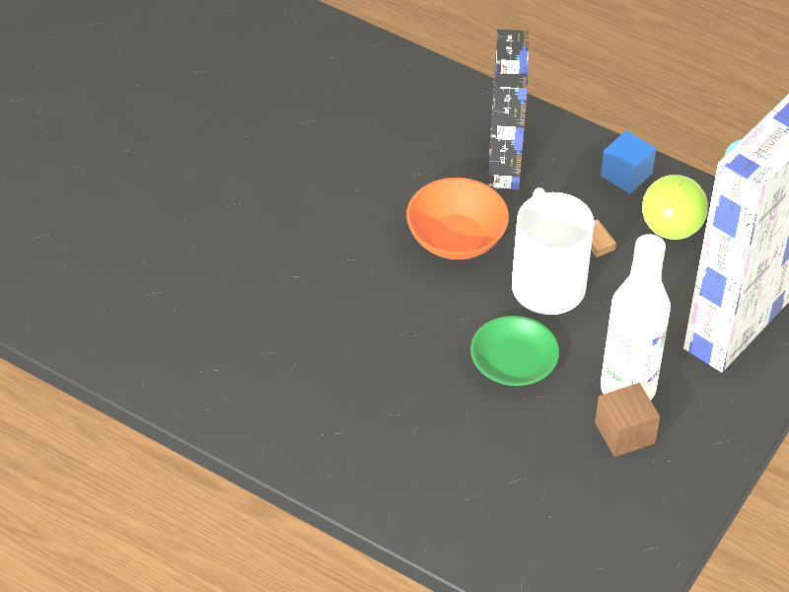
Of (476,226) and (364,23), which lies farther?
(364,23)

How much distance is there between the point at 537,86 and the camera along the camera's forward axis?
12.754 feet

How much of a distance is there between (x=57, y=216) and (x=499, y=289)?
511 mm

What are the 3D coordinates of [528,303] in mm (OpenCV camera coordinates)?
(147, 8, 2393)

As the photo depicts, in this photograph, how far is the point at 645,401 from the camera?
2.263 metres

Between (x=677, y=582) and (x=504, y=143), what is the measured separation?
55.6 centimetres

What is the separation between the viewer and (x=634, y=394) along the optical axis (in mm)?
2268

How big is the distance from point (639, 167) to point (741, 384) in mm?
299

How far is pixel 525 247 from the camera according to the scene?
2.331 m

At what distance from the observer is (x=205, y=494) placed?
3.327m

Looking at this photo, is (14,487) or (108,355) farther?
(14,487)

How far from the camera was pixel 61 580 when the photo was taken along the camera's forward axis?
10.590ft

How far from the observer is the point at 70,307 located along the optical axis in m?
2.394

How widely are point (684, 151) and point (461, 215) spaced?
138.9 centimetres

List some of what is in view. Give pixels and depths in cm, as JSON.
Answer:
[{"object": "box", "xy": [508, 109], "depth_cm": 240.8}, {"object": "mug", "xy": [546, 267], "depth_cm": 233.5}]

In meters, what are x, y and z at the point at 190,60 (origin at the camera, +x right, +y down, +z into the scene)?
(-0.247, -0.285, 2.638)

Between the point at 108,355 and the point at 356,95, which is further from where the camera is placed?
the point at 356,95

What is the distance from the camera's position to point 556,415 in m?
2.308
